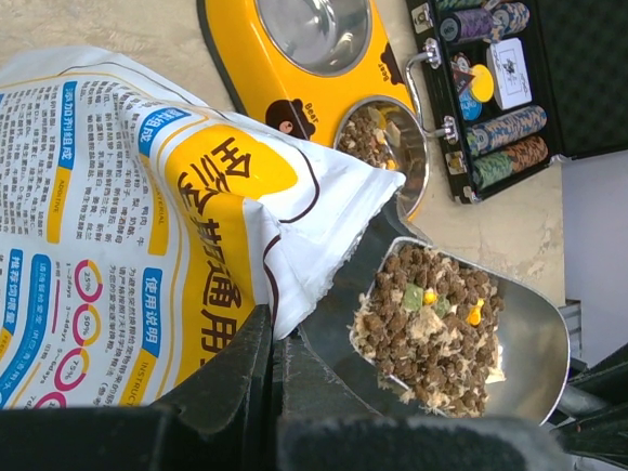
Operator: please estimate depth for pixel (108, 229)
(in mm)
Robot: ~193 millimeters.
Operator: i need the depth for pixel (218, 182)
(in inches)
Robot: ~6.3 inches.
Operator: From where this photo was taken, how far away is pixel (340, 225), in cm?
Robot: ~16.5 centimeters.
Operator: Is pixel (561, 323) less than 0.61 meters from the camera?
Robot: Yes.
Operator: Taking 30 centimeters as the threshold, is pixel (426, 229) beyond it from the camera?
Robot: Yes.
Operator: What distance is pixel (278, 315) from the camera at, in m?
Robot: ~0.129 meters.
